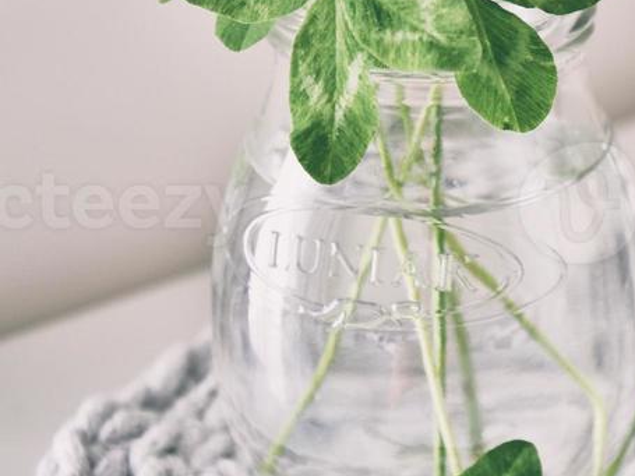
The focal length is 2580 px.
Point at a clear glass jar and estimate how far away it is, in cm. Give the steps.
Position in the image: (431, 300)
Opposite edges: (247, 451), (616, 145)
Apparent span = sqrt((616 - 247)^2 + (451 - 145)^2) = 479 px
Actual span ≈ 7.6 cm
Distance = focal length * actual span / apparent span = 2580 * 7.6 / 479 = 40.9 cm
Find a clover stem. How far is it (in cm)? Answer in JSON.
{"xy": [440, 265], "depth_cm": 40.2}
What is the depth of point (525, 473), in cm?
37.6
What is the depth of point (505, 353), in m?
0.411
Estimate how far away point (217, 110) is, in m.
0.542
